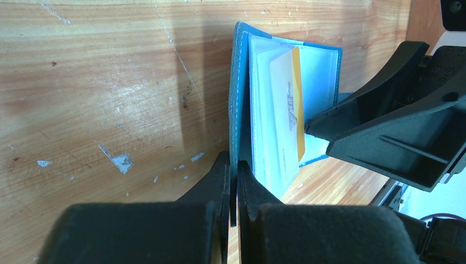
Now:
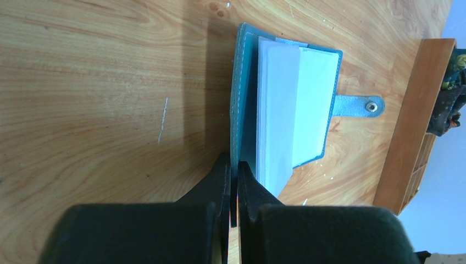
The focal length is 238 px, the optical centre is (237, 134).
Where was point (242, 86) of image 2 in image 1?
moved
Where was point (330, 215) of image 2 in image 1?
on the gripper
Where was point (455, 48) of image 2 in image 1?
out of view
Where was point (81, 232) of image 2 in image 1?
on the gripper
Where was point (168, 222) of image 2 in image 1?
on the gripper
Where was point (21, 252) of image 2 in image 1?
out of view
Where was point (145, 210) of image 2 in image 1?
on the gripper
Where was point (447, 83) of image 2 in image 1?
out of view
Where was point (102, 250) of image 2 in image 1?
on the gripper
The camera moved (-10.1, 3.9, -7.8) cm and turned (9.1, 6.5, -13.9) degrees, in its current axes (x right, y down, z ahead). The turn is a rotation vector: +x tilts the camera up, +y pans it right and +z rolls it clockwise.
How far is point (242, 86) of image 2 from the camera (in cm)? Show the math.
Match in image 1: it moved, so can't triangulate
Depth ≈ 10.9 cm
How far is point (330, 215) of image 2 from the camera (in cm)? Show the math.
Match in image 1: it moves with the camera, so can't triangulate
Depth ≈ 3.5 cm
